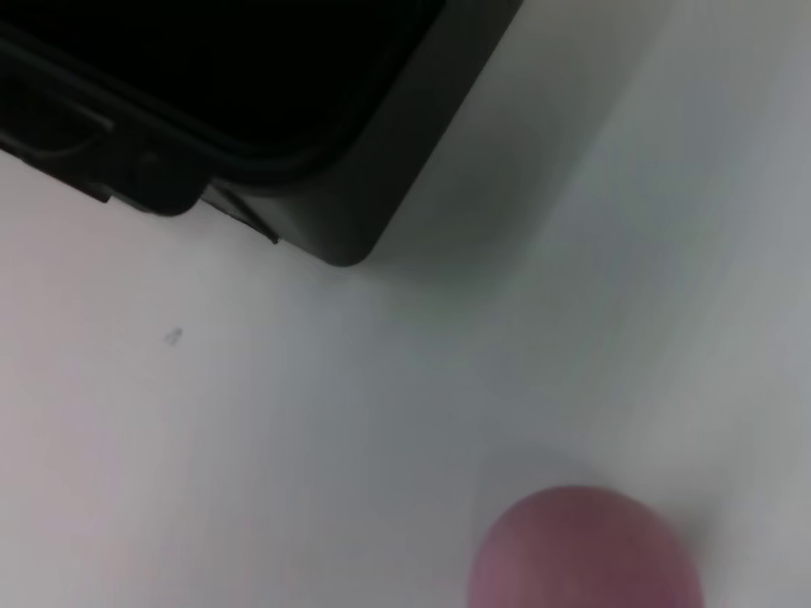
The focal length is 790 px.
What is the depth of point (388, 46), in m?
0.133
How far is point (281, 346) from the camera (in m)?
0.223
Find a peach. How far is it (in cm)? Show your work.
Location: (583, 557)
Opposite edges: (479, 547), (687, 547)
Span in pixels = 687 - 479 = 208 px
True span: about 5.6 cm
Distance = focal length * true span / span in pixels = 790 * 5.6 / 208 = 21.3 cm
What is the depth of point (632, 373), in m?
0.221
